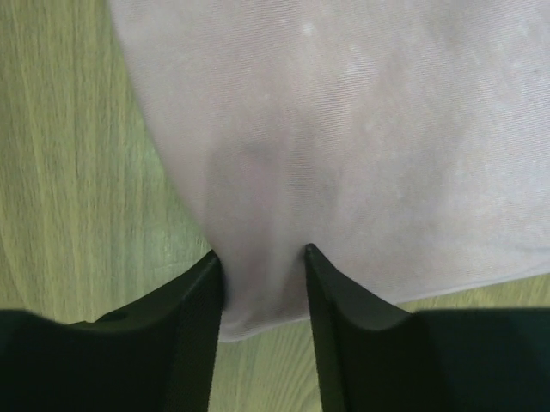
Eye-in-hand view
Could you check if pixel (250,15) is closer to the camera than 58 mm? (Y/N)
N
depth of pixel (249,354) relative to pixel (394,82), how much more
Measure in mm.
39 mm
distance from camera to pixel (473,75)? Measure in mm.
131 mm
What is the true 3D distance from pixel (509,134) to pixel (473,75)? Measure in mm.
30 mm
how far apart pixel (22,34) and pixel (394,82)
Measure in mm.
142 mm
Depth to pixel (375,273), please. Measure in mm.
151 mm
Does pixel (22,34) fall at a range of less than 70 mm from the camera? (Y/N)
N
